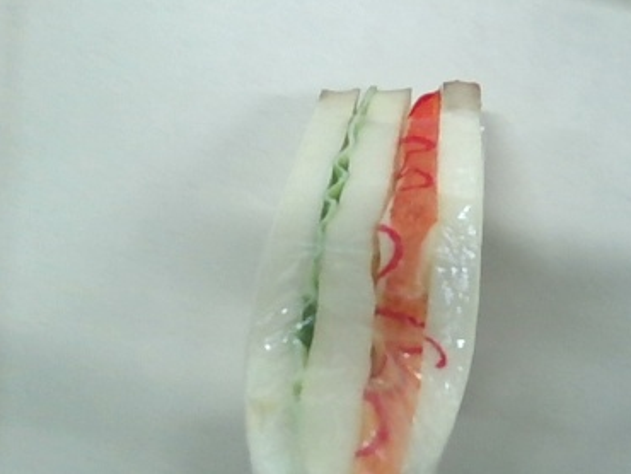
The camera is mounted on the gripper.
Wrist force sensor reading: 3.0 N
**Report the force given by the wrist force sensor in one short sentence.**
The wrist force sensor reads 3.0 N.

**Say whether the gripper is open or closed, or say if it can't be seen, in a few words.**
No gripper is visible

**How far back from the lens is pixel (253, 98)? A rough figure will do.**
0.23 m.

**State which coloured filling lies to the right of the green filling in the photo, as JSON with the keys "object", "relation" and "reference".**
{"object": "orange-red filling", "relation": "right of", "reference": "green filling"}

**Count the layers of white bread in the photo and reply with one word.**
Three

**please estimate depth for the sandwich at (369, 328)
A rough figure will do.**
0.13 m.

